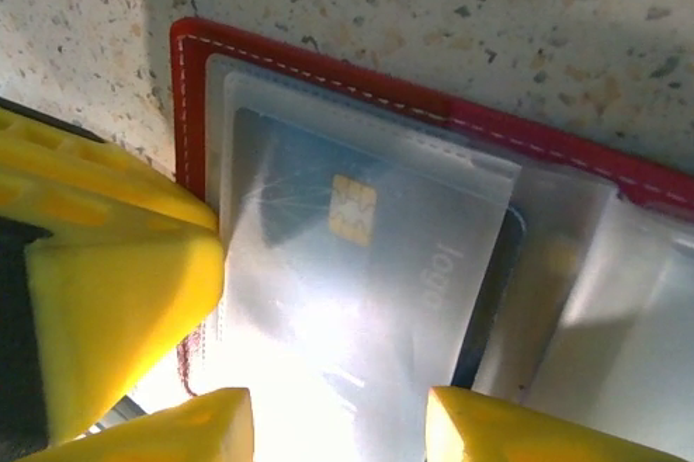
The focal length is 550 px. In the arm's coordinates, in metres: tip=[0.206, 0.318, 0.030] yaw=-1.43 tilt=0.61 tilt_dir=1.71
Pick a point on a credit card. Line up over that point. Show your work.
Credit card: pixel (343, 275)
Where the gripper would land: (376, 373)
Error right in the picture ≈ -0.008 m
Error up in the picture ≈ 0.018 m
Picture right, in the arm's axes = (cos(yaw), sin(yaw)) = (cos(-1.43), sin(-1.43)) = (0.140, -0.990)
Picture up, in the arm's axes = (-sin(yaw), cos(yaw)) = (0.990, 0.140)
Move = error right · picture right + error up · picture up = -0.008 · (0.140, -0.990) + 0.018 · (0.990, 0.140) = (0.017, 0.010) m
Target = tip + move = (0.206, 0.318) + (0.017, 0.010) = (0.223, 0.328) m
Length of the move = √(0.017² + 0.010²) = 0.01972 m
Lined up before the move (within 0.02 m)? 0.01972 < 0.02, so yes
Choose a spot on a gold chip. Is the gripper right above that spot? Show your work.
Gold chip: pixel (353, 207)
Where the gripper would land: (376, 373)
Error right in the picture ≈ -0.006 m
Error up in the picture ≈ 0.032 m
Picture right, in the arm's axes = (cos(yaw), sin(yaw)) = (cos(-1.43), sin(-1.43)) = (0.140, -0.990)
Picture up, in the arm's axes = (-sin(yaw), cos(yaw)) = (0.990, 0.140)
Move = error right · picture right + error up · picture up = -0.006 · (0.140, -0.990) + 0.032 · (0.990, 0.140) = (0.031, 0.010) m
Target = tip + move = (0.206, 0.318) + (0.031, 0.010) = (0.237, 0.328) m
Length of the move = √(0.031² + 0.010²) = 0.033 m
Lined up (within 0.02 m)? 0.033 ≥ 0.02, so no
